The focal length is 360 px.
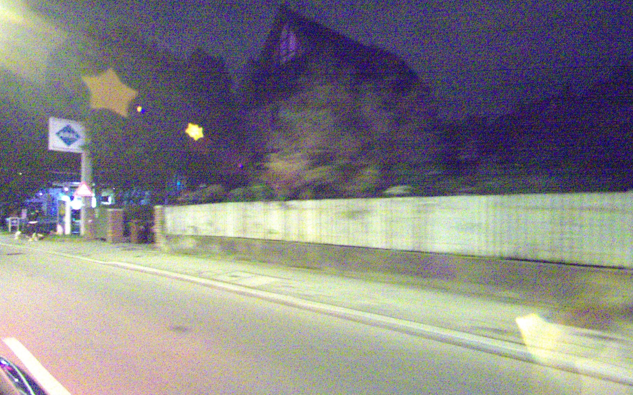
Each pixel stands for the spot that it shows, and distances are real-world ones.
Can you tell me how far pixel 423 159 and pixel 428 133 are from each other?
4.08 ft

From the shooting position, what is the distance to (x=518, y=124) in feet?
98.1

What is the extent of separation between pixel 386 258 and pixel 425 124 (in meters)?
3.69

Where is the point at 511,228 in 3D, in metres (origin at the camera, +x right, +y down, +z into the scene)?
(2.92, 0.46, 5.44)

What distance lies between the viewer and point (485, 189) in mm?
6772

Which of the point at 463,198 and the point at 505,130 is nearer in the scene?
the point at 463,198

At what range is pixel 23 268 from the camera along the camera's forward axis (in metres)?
9.97

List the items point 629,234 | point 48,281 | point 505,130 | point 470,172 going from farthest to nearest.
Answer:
point 505,130
point 48,281
point 470,172
point 629,234

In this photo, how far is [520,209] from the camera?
5376 mm

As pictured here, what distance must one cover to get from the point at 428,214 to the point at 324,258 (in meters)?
2.44

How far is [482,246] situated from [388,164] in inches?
136

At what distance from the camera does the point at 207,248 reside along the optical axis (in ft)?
35.0

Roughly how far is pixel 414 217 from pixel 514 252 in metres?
1.67

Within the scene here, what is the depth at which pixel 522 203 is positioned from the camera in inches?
223

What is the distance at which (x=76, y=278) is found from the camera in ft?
27.2

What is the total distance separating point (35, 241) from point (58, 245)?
4.51 metres

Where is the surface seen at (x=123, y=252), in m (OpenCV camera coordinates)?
(-7.11, 1.97, 13.28)

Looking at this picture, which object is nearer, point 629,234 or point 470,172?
point 629,234

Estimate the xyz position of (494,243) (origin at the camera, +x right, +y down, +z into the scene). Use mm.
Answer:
(2761, 693, 5609)

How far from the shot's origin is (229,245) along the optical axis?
9949 mm

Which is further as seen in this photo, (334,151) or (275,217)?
(275,217)

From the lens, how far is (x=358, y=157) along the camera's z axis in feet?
28.3

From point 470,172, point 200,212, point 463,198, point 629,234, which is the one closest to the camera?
point 629,234
